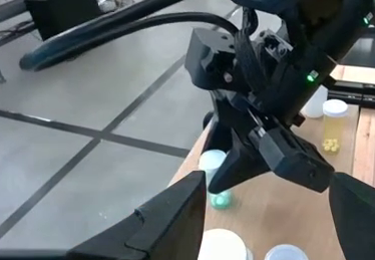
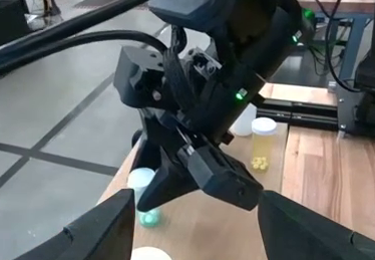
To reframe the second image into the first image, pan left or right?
left
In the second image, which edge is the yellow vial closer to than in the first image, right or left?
left
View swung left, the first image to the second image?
no
